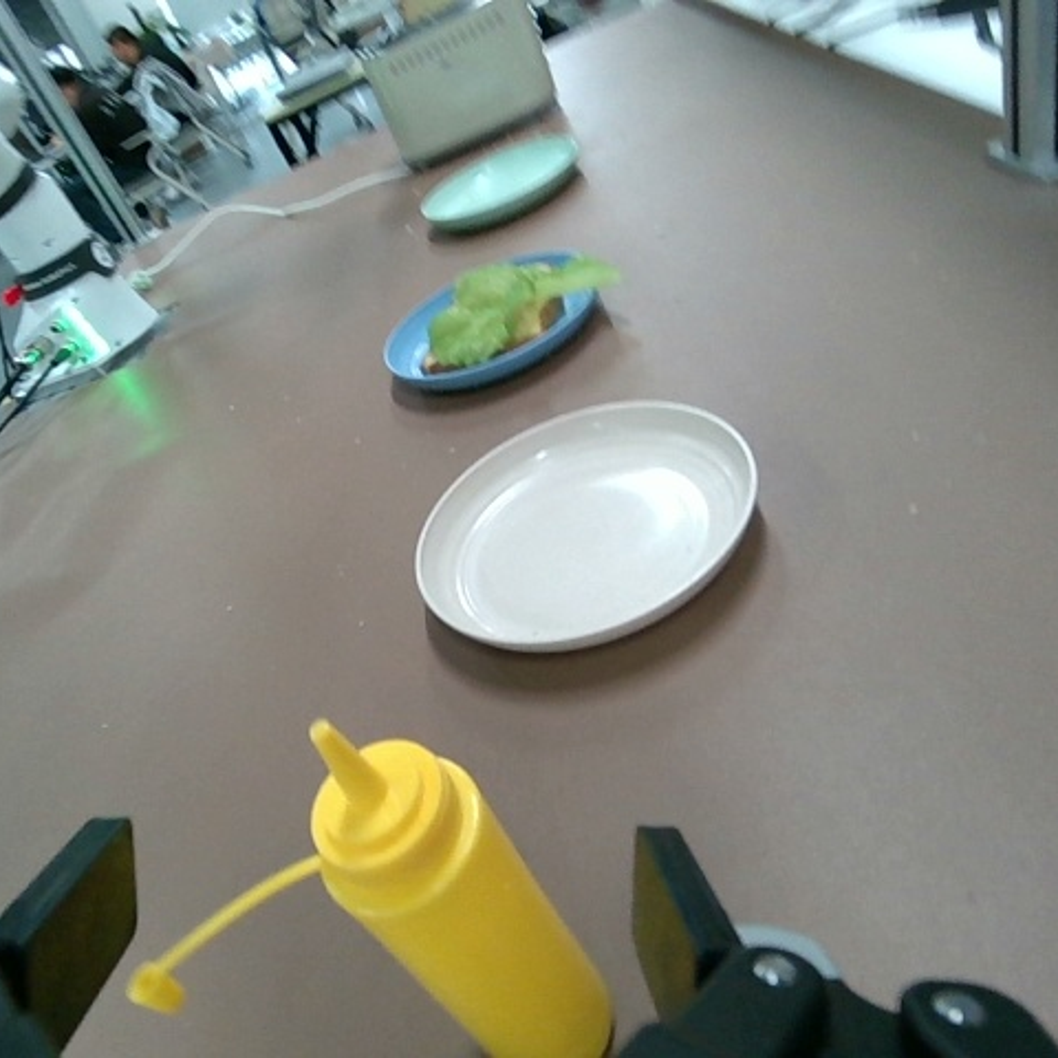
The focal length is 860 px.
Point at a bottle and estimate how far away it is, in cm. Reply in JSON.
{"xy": [422, 860], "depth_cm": 20.8}
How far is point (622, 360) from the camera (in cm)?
63.6
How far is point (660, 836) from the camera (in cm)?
13.9
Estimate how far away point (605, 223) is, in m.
0.853
